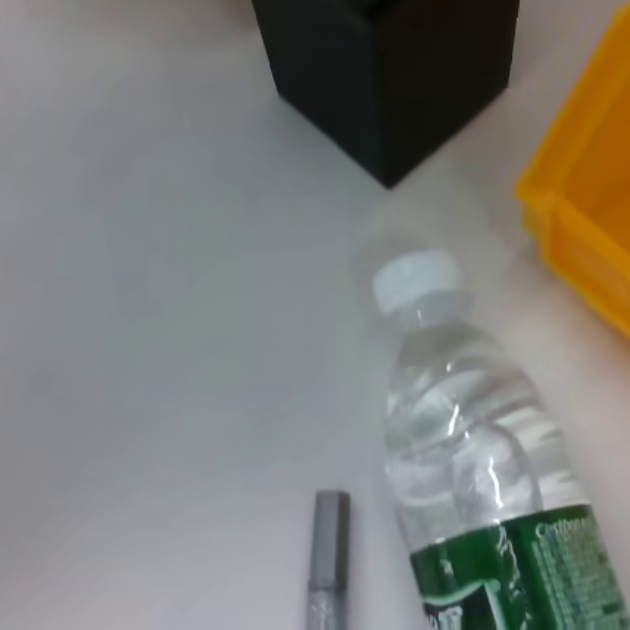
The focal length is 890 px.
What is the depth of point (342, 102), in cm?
33.2
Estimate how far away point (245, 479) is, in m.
0.326
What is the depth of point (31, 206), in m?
0.380
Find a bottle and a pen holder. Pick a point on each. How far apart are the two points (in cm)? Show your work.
Bottle: pixel (492, 505), depth ≈ 26.6 cm
Pen holder: pixel (387, 22), depth ≈ 27.0 cm
Difference in the image plane ≈ 14.8 cm
Depth difference = 27.0 - 26.6 = 0.4 cm
Distance = sqrt(difference in the image plane^2 + depth difference^2) = sqrt(14.8^2 + 0.4^2) = 14.8 cm
